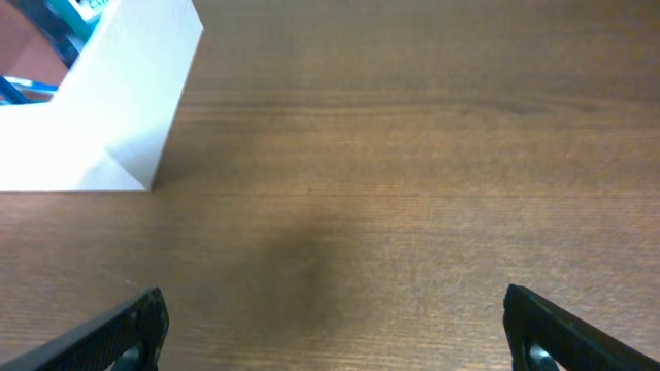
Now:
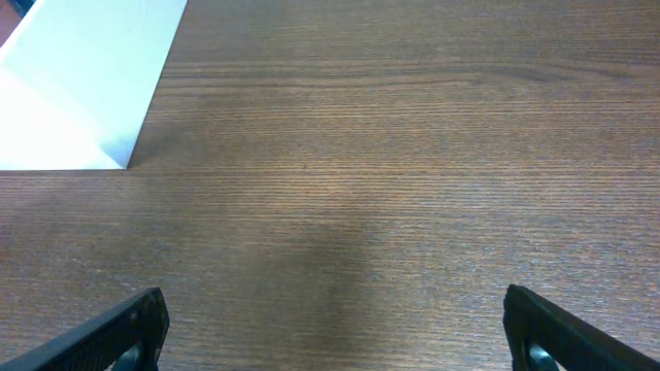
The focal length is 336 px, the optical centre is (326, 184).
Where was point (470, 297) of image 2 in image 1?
[455, 306]
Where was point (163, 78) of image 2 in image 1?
[181, 106]
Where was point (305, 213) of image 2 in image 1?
[310, 231]
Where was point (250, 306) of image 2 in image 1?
[261, 313]
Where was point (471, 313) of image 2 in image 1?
[455, 320]
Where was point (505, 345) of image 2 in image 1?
[485, 348]
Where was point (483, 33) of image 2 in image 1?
[469, 68]
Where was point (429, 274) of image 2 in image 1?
[419, 286]
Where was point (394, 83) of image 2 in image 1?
[389, 113]
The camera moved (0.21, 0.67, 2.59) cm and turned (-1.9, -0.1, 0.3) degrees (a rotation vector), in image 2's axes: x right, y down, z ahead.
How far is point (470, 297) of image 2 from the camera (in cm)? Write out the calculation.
In image 1: (455, 306)
Lens distortion: small
Without the rotation = (455, 306) rotated by (1.9, 0.1, -0.3) degrees = (455, 293)
Parallax in x = 455 - 470 = -15 px
Pixels from centre = 455 - 326 = 129 px
Depth = (focal length · move right - pixels from centre · move ahead) / parallax = (336 · 0.21 - 129 · 2.59) / (-15) = (70.56 - 334.11) / (-15) = -263.55 / (-15) = 17.6 cm
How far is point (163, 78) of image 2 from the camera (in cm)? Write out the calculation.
In image 1: (181, 106)
Lens distortion: small
Without the rotation = (181, 106) rotated by (1.9, 0.1, -0.3) degrees = (180, 95)
Parallax in x = 180 - 163 = 17 px
Pixels from centre = 180 - 326 = -146 px
Depth = (focal length · move right - pixels from centre · move ahead) / parallax = (336 · 0.21 - (-146) · 2.59) / 17 = (70.56 - (-378.14)) / 17 = 448.7 / 17 = 26.4 cm
